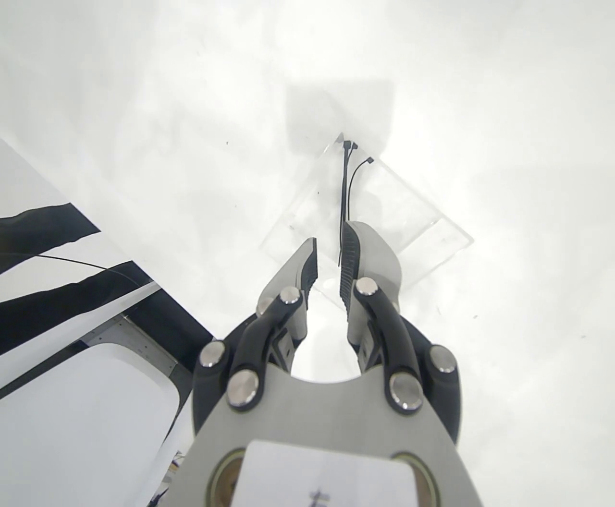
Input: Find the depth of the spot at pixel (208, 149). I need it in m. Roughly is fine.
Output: 0.17
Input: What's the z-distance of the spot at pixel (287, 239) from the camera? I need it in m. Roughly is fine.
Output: 0.19
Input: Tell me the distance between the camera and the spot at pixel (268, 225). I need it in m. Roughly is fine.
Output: 0.19
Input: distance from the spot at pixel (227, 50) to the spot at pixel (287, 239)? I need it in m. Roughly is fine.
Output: 0.13
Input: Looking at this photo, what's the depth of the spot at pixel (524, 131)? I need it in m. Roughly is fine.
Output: 0.12
